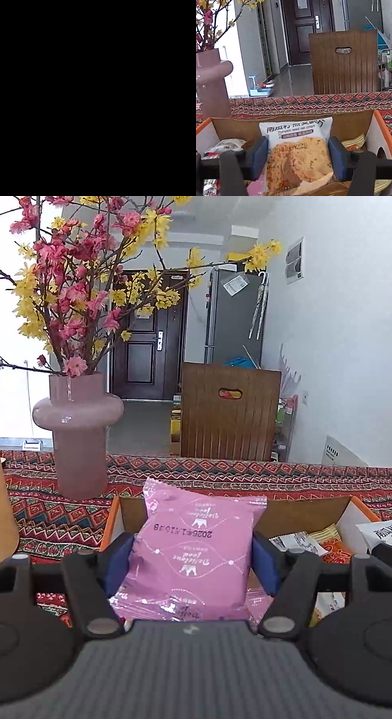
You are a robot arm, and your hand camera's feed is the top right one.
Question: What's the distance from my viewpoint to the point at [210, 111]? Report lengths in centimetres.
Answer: 54.1 cm

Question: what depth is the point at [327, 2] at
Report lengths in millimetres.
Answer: 4318 mm

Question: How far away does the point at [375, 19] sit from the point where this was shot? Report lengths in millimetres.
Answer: 2678 mm

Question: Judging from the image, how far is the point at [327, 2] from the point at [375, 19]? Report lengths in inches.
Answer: 78.4 in

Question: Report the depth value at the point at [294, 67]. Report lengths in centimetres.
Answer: 472.0 cm

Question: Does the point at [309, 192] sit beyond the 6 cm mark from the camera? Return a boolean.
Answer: true

